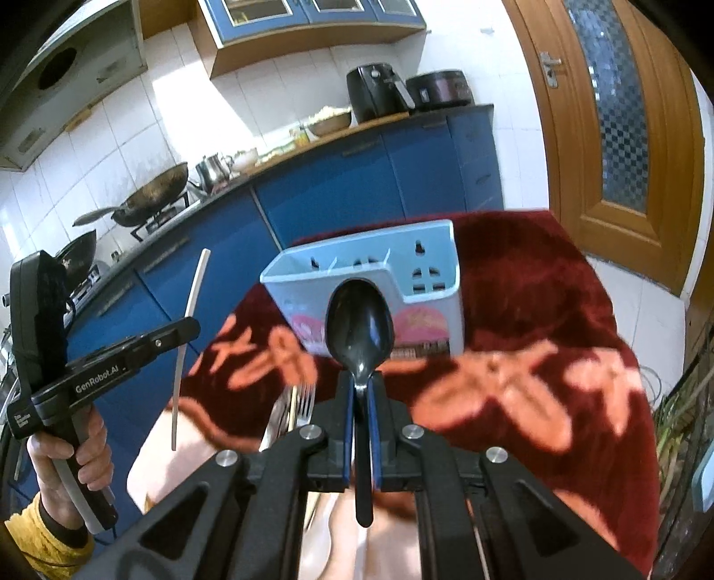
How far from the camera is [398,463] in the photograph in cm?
7.1

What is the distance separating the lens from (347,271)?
21.5cm

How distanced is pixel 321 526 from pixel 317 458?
0.143 m

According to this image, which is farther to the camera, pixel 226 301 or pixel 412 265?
pixel 226 301

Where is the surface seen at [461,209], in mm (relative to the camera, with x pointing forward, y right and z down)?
(1133, 474, -460)

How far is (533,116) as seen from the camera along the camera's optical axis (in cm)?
84.8

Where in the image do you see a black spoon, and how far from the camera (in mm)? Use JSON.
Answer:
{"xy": [359, 326], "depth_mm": 123}

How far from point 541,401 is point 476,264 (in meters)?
0.212

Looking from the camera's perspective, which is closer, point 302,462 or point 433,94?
point 302,462

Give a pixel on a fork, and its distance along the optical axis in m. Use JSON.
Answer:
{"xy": [306, 399], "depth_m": 0.257}

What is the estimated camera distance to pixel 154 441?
275 millimetres

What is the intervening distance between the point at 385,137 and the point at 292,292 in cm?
78.9

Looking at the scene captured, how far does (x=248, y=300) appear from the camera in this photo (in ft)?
1.567

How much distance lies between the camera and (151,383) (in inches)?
24.86

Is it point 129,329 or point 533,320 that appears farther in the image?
point 129,329

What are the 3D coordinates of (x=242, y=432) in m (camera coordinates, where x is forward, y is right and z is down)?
(0.254, -0.124, 0.132)

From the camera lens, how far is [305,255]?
11.78 inches

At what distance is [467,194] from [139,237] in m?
1.354

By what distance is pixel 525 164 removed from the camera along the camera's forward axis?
3.509 feet
